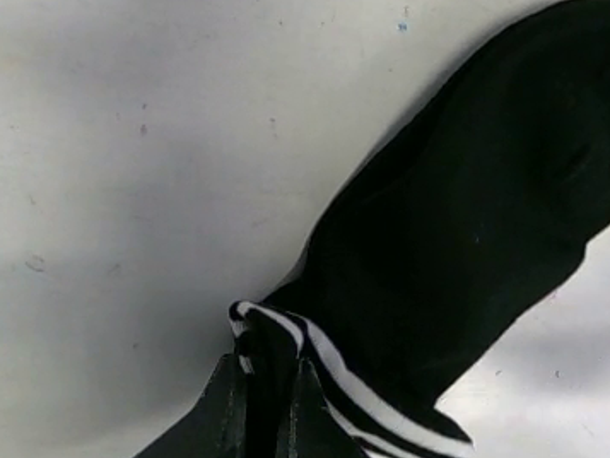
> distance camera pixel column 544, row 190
Roughly 16.5 centimeters.
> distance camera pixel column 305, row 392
Roughly 11.6 centimeters.
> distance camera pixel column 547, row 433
Roughly 23.9 centimeters.
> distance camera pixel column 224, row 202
Roughly 13.5 centimeters.
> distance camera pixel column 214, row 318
Roughly 14.7 centimeters.
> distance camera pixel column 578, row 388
Roughly 23.4 centimeters.
